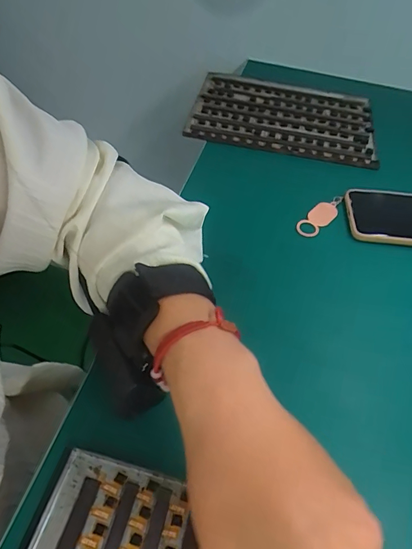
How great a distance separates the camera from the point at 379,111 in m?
0.60

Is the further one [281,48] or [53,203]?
[281,48]

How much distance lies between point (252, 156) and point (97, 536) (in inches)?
16.90

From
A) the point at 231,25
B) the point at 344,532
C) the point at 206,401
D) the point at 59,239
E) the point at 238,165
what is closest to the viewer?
the point at 344,532

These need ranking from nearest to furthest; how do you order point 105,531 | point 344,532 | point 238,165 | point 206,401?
point 344,532 < point 206,401 < point 105,531 < point 238,165

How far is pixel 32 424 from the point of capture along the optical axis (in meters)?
0.39

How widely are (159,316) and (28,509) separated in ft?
0.50

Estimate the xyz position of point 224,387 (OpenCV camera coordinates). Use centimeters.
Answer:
(0.9, 5.4, 19.7)

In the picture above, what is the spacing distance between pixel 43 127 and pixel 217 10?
0.51 meters

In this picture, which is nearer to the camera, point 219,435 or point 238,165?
point 219,435

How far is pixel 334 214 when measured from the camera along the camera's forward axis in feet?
1.46

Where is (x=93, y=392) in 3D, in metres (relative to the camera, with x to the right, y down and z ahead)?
(-0.075, 0.078, 0.274)

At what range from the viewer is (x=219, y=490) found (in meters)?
0.18

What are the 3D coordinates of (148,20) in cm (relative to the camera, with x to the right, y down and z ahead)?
(-8.1, -35.5, 57.4)

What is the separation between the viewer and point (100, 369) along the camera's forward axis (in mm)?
276

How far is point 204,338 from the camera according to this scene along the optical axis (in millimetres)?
214

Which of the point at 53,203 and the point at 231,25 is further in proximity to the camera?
the point at 231,25

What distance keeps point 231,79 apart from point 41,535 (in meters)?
0.59

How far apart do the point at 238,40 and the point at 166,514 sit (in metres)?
0.65

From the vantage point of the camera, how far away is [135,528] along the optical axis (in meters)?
0.25

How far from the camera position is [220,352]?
0.695ft

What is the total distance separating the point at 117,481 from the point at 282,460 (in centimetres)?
13.1

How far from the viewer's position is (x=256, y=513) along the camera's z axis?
0.546 feet
